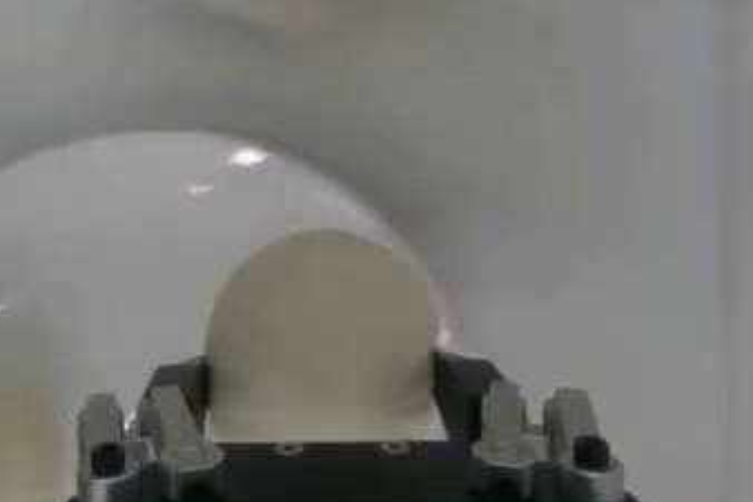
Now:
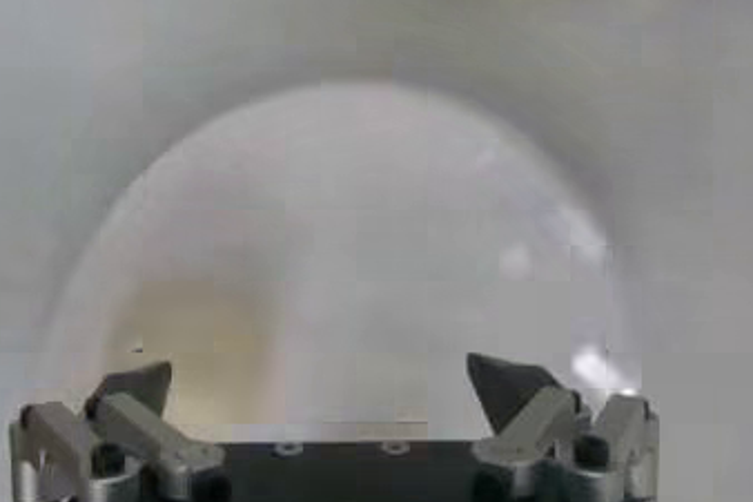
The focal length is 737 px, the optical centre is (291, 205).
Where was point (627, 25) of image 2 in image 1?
[442, 46]
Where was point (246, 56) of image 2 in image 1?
[16, 106]
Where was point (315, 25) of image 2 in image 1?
[94, 67]
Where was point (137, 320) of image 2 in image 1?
out of view
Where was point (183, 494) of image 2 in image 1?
on the gripper
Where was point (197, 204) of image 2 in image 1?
out of view
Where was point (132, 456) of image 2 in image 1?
on the gripper
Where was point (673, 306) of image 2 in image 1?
[514, 336]
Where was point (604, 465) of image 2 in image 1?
on the gripper
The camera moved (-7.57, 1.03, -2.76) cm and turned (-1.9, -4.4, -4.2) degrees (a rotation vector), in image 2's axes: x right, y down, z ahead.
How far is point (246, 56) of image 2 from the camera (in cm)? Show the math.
In image 1: (16, 106)
Lens distortion: small
With the camera's turn undone = (16, 106) rotated by (1.9, 4.4, 4.2) degrees = (86, 66)
Disparity in x = 86 − 246 = -160 px
Pixels from centre = 86 − 291 = -205 px
Depth = (focal length × move right − pixels from centre × move ahead) ÷ disparity = (737 × (-7.57) − (-205) × (-2.76)) ÷ (-160) = (-5579.09 − 565.8) ÷ (-160) = -6144.89 ÷ (-160) = 38.4 cm
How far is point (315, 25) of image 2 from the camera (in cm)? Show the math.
In image 1: (94, 67)
Lens distortion: small
With the camera's turn undone = (94, 67) rotated by (1.9, 4.4, 4.2) degrees = (164, 32)
Disparity in x = 164 − 315 = -151 px
Pixels from centre = 164 − 291 = -127 px
Depth = (focal length × move right − pixels from centre × move ahead) ÷ disparity = (737 × (-7.57) − (-127) × (-2.76)) ÷ (-151) = (-5579.09 − 350.52) ÷ (-151) = -5929.61 ÷ (-151) = 39.3 cm
